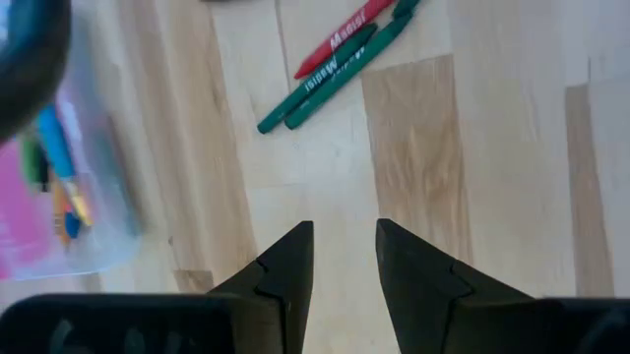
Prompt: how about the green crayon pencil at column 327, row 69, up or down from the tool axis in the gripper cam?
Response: up

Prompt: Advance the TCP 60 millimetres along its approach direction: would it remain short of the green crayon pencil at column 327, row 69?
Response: yes

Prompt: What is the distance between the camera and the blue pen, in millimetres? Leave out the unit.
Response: 235

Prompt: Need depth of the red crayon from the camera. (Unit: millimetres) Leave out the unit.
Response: 162

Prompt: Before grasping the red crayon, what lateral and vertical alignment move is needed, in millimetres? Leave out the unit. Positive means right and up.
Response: [15, 80]

